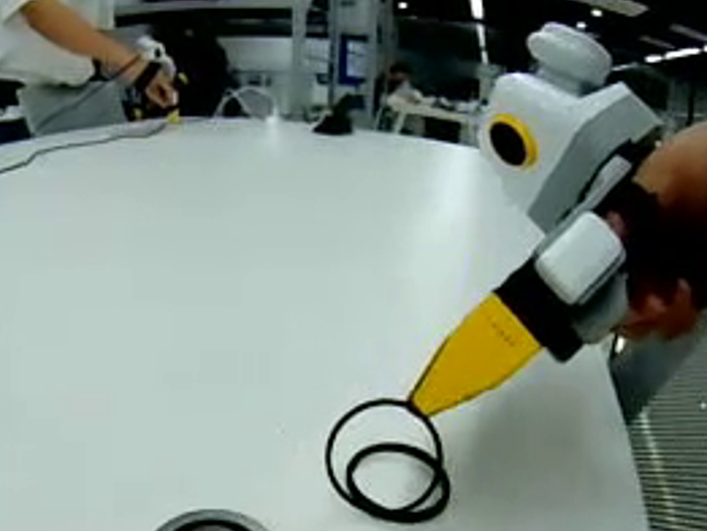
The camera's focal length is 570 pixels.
Who is nearer to the camera, the surface at (33, 231) or the surface at (510, 161)? Return JSON.
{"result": "surface at (510, 161)"}
Who is nearer to the camera, the surface at (52, 437) or the surface at (320, 315)? Return JSON.
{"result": "surface at (52, 437)"}
Who is nearer to the camera, the surface at (472, 6) or the surface at (342, 331)? Return JSON.
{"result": "surface at (342, 331)"}
Calculate the distance from the surface at (33, 231) to the surface at (510, 161). Report lengths in metres. Return JSON.
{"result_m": 0.442}
How far away from the viewer does the surface at (556, 345) sit? Report lengths in metres. Return JSON.
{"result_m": 0.210}
How distant is the surface at (52, 437) from the surface at (320, 315)? Report lengths in metres. Return JSON.
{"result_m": 0.194}
What is the direct line distance between the surface at (342, 331) and the surface at (556, 345)? Report lengths in metres. Return JSON.
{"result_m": 0.166}
